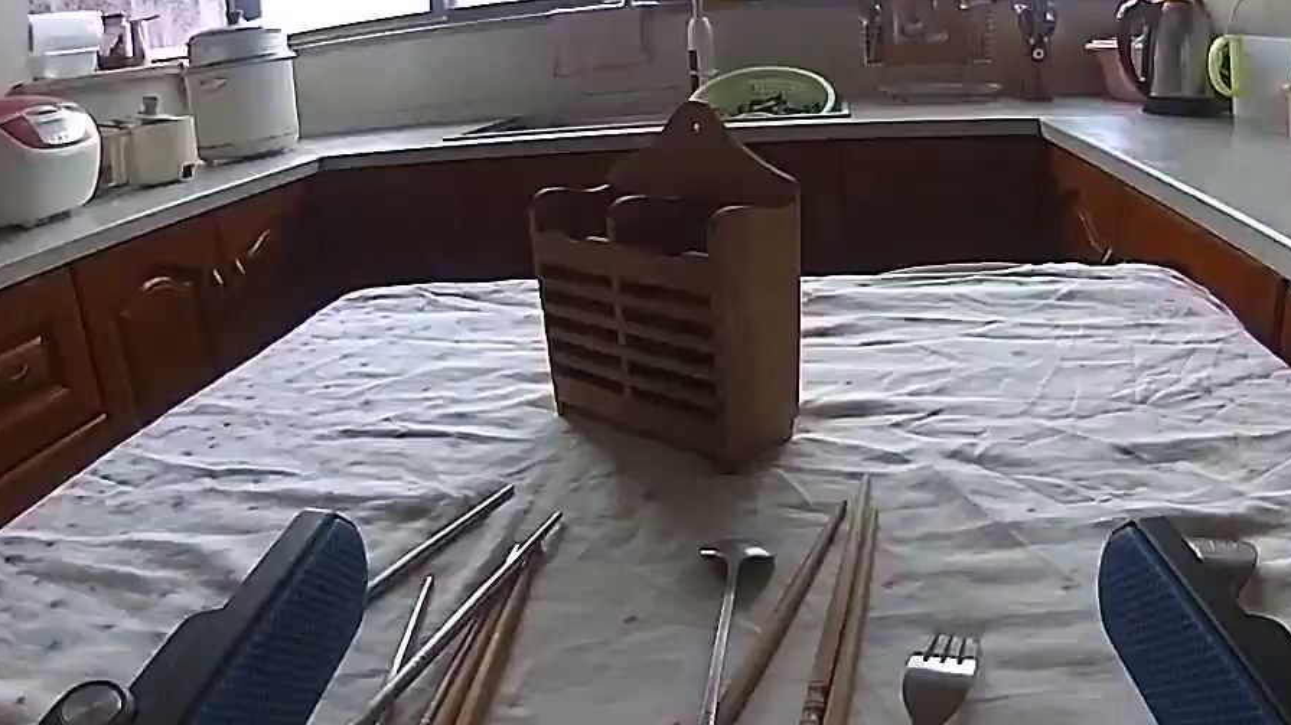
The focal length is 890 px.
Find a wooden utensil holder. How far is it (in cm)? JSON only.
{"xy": [664, 270], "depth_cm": 45.3}
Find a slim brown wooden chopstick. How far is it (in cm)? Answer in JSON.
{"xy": [745, 681], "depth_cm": 29.4}
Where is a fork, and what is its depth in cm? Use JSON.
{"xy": [936, 681], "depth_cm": 26.7}
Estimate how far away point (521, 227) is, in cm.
167.7
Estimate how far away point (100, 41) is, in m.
1.63
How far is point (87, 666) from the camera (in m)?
0.28
